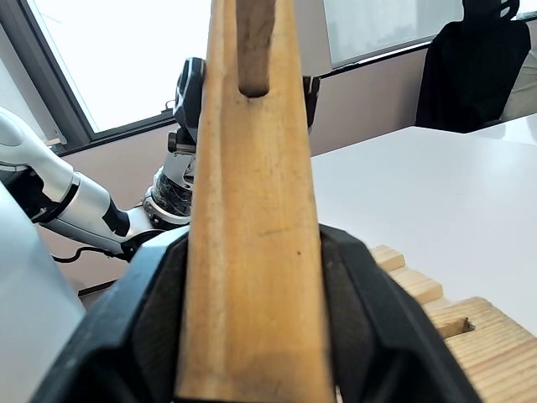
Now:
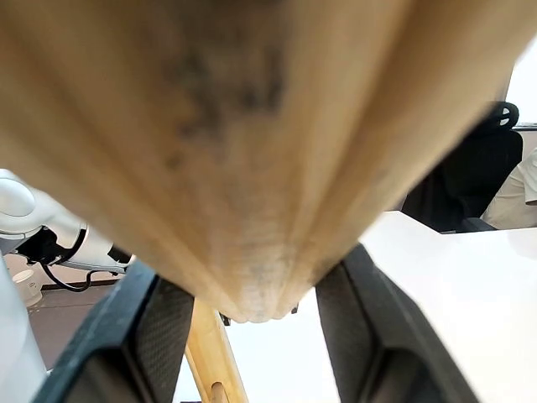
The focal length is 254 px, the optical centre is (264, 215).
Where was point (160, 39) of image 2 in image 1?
out of view
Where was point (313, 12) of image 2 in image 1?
out of view
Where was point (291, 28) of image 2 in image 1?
out of view
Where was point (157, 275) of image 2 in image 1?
on the gripper
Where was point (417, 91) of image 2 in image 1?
out of view
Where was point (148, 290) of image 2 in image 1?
on the gripper
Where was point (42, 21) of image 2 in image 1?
out of view
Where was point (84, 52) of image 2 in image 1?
out of view
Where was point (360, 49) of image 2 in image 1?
out of view
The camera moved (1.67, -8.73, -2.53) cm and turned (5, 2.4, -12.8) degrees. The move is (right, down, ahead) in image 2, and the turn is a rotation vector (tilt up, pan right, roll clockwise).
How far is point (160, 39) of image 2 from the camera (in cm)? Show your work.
Match in image 1: out of view, so can't triangulate
Depth by eye ≈ 3.2 cm
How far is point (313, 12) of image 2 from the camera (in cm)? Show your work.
Match in image 1: out of view, so can't triangulate
Depth by eye ≈ 3.1 cm
